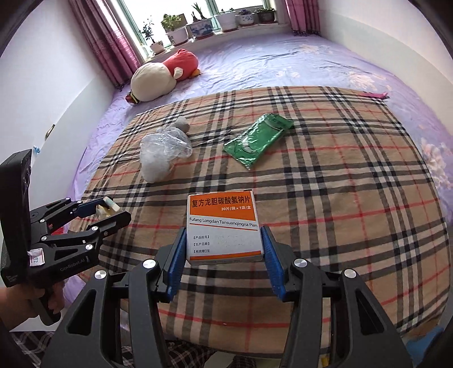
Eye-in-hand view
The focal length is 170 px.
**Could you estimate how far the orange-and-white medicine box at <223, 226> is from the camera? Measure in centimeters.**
11.1 cm

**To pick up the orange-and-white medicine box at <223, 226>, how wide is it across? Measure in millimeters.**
48 mm

